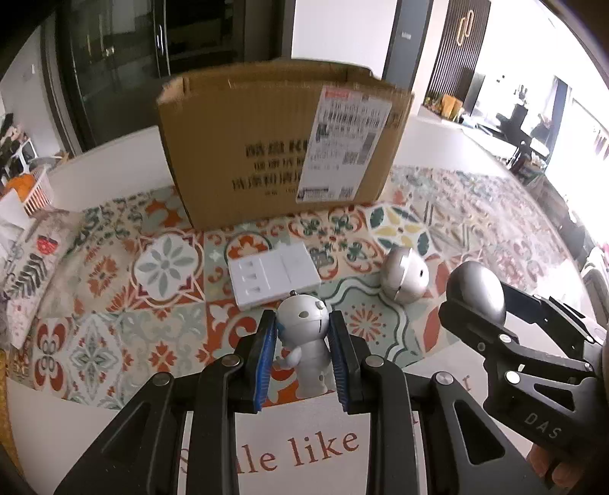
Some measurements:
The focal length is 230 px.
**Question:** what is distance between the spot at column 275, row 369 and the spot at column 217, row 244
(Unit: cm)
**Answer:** 14.2 cm

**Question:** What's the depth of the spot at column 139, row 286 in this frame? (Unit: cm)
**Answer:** 20.2 cm

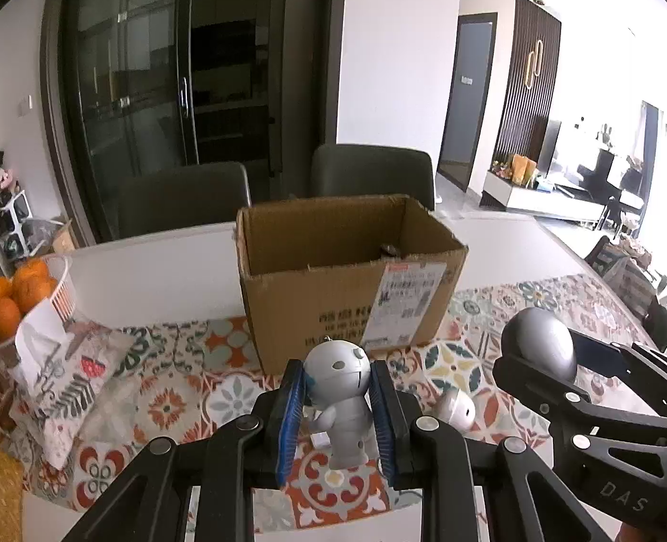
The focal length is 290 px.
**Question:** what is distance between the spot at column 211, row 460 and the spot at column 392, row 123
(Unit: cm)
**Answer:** 157.6 cm

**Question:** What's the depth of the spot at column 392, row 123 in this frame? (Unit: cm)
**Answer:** 136.4 cm

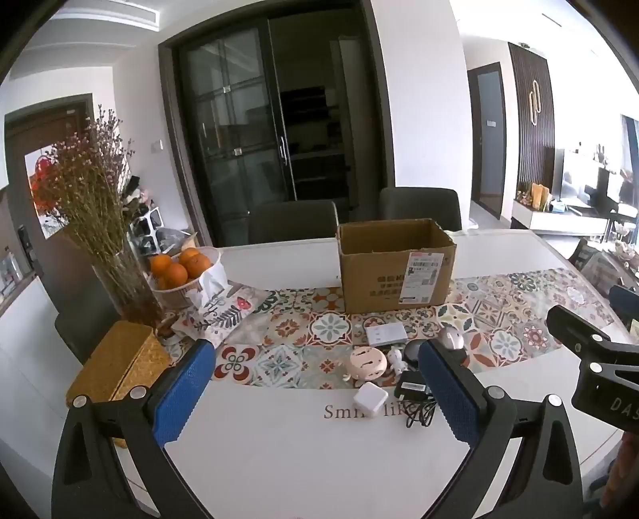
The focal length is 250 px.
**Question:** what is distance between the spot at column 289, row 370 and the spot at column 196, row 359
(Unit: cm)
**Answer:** 36.7 cm

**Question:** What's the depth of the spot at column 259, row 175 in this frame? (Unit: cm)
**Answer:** 169.6 cm

